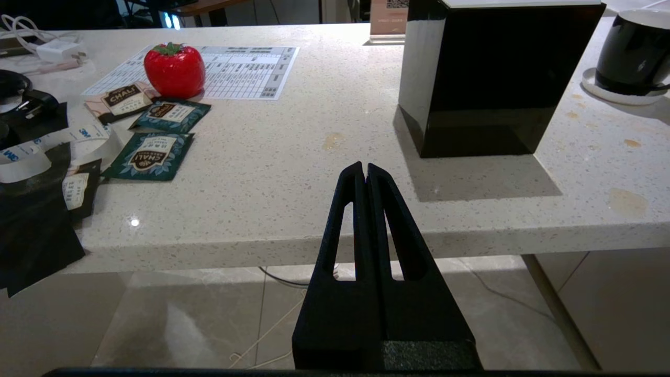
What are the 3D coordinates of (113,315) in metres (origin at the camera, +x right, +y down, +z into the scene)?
(-0.734, 0.397, 1.119)

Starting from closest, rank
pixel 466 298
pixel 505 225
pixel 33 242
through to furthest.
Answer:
pixel 33 242 → pixel 505 225 → pixel 466 298

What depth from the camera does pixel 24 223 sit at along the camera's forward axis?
0.250 meters

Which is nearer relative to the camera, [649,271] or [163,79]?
[163,79]

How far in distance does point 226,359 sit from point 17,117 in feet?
2.942

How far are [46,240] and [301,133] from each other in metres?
0.252

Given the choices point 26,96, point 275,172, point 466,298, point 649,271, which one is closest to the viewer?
point 275,172

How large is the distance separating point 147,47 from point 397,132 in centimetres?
49.3

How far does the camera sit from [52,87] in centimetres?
48.0

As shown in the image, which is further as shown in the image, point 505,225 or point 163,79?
point 163,79

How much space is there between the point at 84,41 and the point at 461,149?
0.706 metres

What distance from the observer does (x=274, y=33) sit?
0.681m

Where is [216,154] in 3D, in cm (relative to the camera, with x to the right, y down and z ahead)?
(-12.6, -4.3, 36.2)

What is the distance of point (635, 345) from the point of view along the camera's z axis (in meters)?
0.818

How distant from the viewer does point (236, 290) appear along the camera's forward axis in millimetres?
1198

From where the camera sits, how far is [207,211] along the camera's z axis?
0.299m

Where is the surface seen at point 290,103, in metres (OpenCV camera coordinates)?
(-0.061, -0.121, 0.453)

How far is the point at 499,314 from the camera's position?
3.759 feet

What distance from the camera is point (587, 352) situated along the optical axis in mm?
989

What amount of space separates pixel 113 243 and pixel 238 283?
1.012 meters

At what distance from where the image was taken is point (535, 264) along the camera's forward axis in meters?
1.207

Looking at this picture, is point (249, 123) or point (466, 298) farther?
point (466, 298)

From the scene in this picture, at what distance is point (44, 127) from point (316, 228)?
0.326m
